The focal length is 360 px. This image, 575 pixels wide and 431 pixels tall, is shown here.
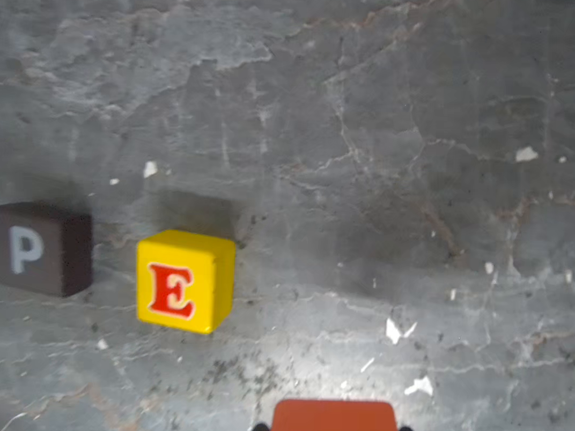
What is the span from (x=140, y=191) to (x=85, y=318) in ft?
0.202

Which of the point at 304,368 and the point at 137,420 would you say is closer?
the point at 304,368

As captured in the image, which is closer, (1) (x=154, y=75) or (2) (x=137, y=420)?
(1) (x=154, y=75)

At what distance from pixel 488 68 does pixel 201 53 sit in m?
0.099

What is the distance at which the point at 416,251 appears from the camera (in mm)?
127

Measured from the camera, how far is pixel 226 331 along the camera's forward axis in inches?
6.04

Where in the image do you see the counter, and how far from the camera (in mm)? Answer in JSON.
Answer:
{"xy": [567, 193], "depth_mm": 110}

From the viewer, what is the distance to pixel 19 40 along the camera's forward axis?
0.511ft

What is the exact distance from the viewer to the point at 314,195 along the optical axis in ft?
0.441

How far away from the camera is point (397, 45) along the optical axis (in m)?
0.119

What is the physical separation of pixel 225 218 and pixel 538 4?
0.126 meters

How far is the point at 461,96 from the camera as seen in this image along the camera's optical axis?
11.5 centimetres

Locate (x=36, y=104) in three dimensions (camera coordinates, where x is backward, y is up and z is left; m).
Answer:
(-0.159, 0.040, 0.095)

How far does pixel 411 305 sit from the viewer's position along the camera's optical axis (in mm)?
131

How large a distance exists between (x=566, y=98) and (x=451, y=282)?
0.068m

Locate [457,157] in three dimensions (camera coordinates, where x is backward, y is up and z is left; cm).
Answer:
(-11.8, 1.9, -5.9)

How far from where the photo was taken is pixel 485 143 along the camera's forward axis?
0.379ft

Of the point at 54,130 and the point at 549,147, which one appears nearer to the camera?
the point at 549,147
